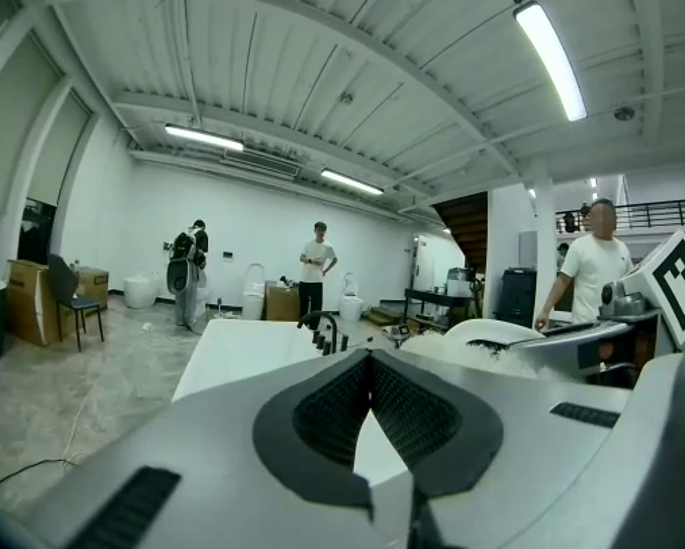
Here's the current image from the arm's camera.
For the surface at <284, 337> and the surface at <338, 315>, whose distance to the camera is larger?

surface at <338, 315>

dist the surface at <220, 173> to the tub at <239, 348>? Answer in m. Leave out the unit.

3.37

what is distance between the surface at <412, 212> and the surface at <327, 322>
Answer in m. Leave out the unit.

3.12

please estimate depth for the tub at <239, 348>
Answer in m. Leave out the unit.

1.45

